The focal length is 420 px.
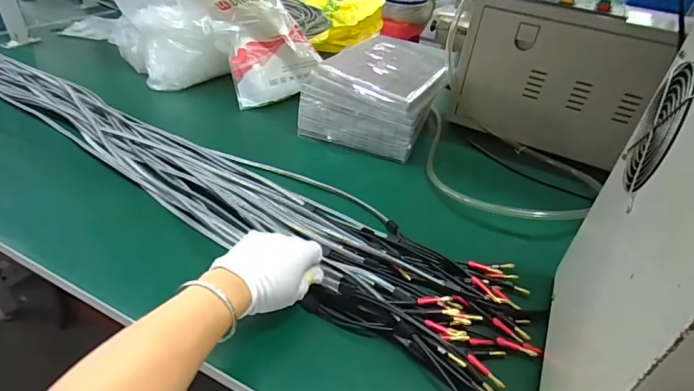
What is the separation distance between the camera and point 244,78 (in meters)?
0.88

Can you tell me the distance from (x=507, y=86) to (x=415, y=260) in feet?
1.50

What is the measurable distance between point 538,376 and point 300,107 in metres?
0.58

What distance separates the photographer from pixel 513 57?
79.3 cm

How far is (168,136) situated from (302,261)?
43.4cm

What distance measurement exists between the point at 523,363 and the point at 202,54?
0.84 m

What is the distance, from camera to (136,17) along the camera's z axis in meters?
0.87

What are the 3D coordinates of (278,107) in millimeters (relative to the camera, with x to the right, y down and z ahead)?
(-149, -191, 908)

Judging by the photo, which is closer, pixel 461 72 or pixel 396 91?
pixel 396 91

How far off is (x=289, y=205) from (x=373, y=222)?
127mm

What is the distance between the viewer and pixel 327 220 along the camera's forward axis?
0.60 m

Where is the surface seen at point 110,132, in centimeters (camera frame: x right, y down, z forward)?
(-41.2, -11.0, 72.9)

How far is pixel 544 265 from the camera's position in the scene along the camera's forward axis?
0.58 m

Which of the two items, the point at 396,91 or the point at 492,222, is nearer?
the point at 492,222

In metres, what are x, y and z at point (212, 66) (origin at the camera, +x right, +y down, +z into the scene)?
(-0.297, -0.286, 0.925)

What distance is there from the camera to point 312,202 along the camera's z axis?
24.73 inches

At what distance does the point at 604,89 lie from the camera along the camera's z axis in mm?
741

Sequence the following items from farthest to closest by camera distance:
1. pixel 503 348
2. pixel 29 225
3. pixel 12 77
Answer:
pixel 12 77
pixel 29 225
pixel 503 348

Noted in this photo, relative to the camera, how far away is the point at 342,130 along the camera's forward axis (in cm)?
78.0

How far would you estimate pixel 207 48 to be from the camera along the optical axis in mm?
907

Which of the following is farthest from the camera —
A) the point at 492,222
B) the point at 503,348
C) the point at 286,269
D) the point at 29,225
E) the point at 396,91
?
the point at 396,91

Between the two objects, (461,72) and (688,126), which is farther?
(461,72)

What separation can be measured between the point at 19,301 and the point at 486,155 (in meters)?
1.38
